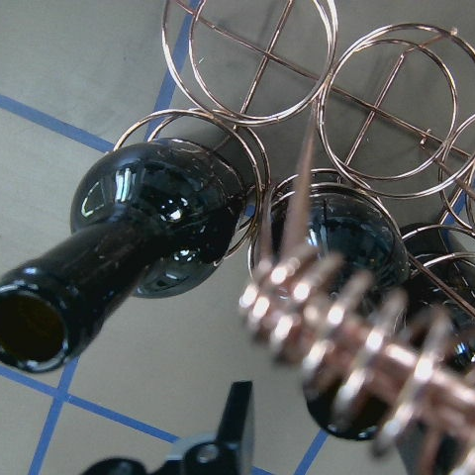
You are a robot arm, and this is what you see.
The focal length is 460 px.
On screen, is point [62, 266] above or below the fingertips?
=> Above.
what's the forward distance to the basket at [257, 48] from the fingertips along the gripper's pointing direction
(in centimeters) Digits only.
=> 18.5
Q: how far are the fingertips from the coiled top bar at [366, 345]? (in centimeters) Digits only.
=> 6.3
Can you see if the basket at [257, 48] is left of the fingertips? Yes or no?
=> Yes.
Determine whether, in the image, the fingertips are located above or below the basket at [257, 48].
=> Below.
